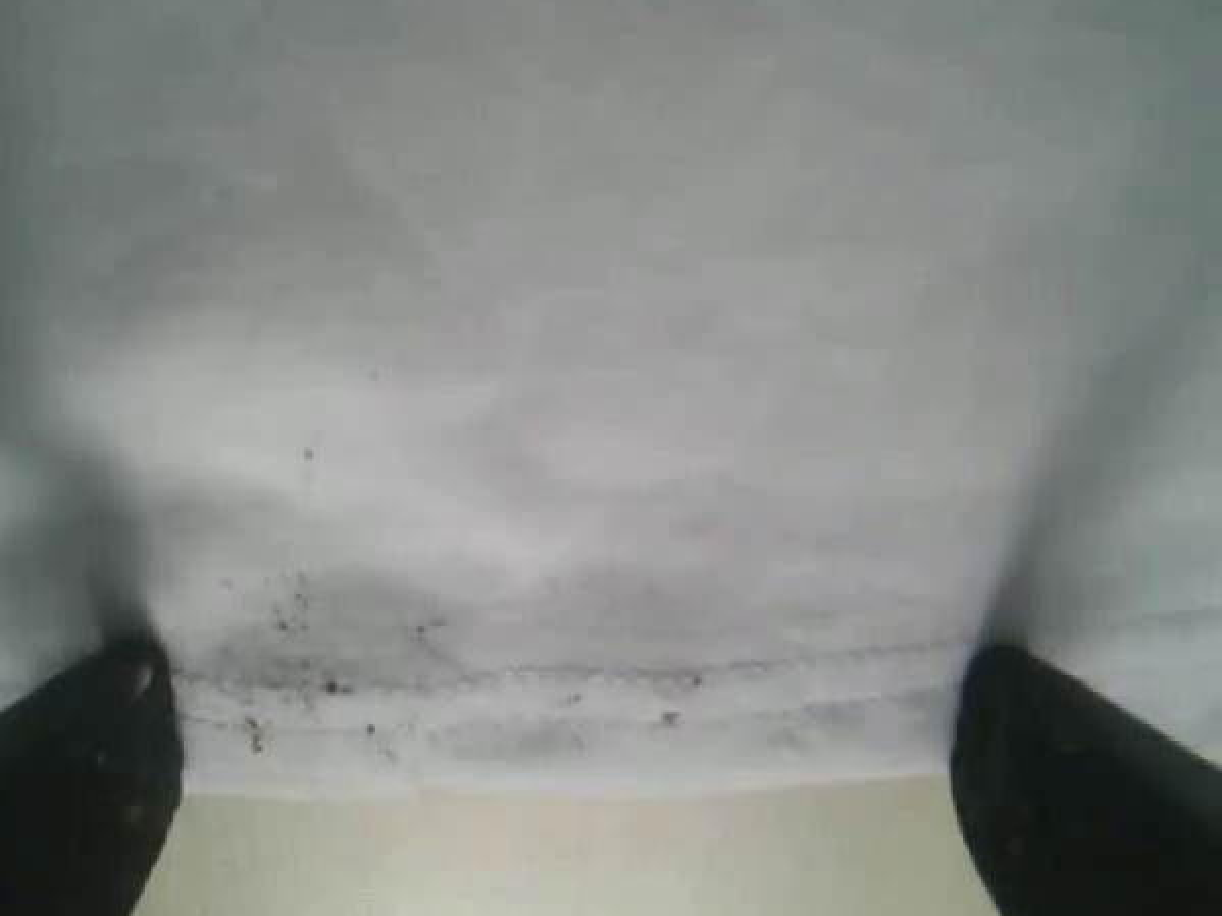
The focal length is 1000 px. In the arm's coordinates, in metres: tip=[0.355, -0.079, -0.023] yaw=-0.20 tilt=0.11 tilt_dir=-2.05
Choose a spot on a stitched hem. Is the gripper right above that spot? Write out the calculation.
Stitched hem: at (572, 702)
Where the gripper would land: (563, 706)
Gap right in the picture ≈ 0.002 m
Gap up in the picture ≈ 0.002 m
Picture right, in the arm's axes = (cos(yaw), sin(yaw)) = (cos(-0.20), sin(-0.20)) = (0.980, -0.199)
Picture up, in the arm's axes = (-sin(yaw), cos(yaw)) = (0.199, 0.980)
Move = gap right · picture right + gap up · picture up = 0.002 · (0.980, -0.199) + 0.002 · (0.199, 0.980) = (0.002, 0.002) m
Goal = tip + move = (0.355, -0.079) + (0.002, 0.002) = (0.357, -0.077) m
Distance to move = √(0.002² + 0.002²) = 0.003 m
Lined up (within 0.02 m)? 0.003 < 0.02, so yes
